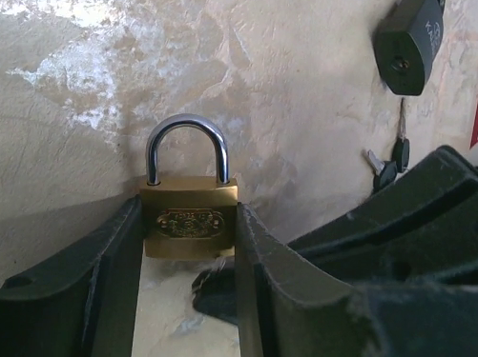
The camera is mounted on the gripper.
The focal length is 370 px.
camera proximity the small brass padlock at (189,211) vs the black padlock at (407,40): small brass padlock
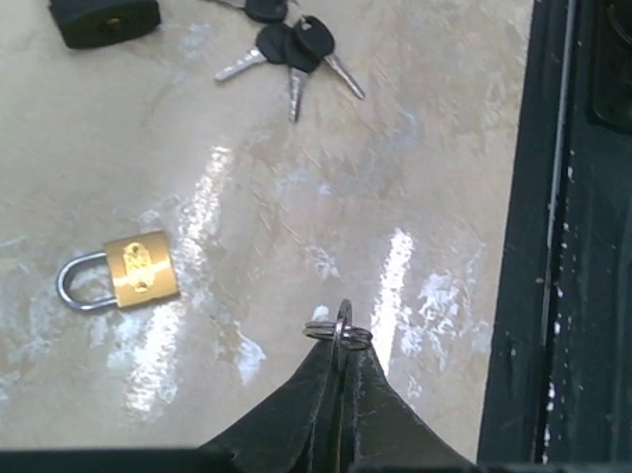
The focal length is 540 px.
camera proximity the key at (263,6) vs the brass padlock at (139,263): brass padlock
